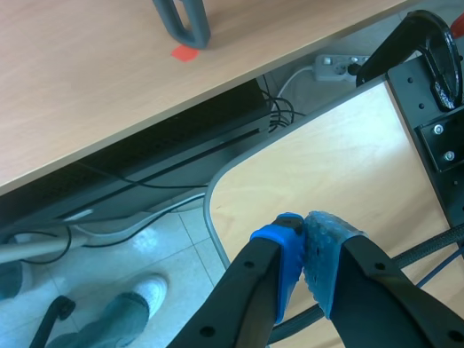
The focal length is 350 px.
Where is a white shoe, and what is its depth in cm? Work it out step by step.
Position in the image: (150, 288)
Edge pixels: (144, 277), (160, 304)
Span in the image = √((160 - 144)² + (304 - 277)²) = 31 px
True span ≈ 9.9 cm
Depth = focal length × true span / span in the image = 350 × 9.9 / 31 = 111.8 cm
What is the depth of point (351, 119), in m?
0.376
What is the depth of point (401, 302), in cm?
7.5
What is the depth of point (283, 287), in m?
0.110
